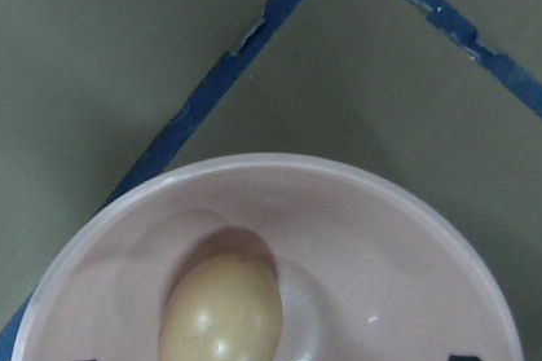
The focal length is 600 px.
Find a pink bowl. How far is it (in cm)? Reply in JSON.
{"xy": [387, 290], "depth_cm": 21.9}
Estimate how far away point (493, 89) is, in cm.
23.2
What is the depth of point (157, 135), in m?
0.232
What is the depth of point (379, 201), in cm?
18.1
